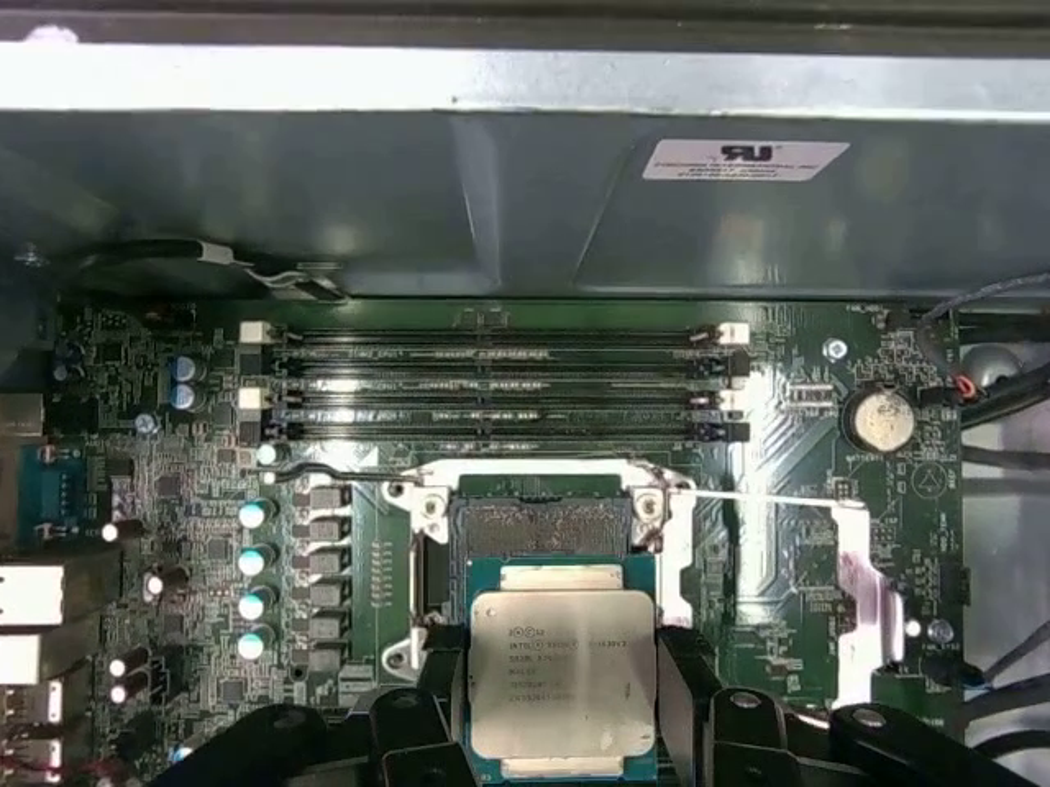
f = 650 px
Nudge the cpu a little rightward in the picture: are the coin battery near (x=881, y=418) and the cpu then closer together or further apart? Closer together.
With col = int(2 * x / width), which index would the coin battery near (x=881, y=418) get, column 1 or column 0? Column 1.
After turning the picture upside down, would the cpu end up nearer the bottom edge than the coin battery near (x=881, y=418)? No.
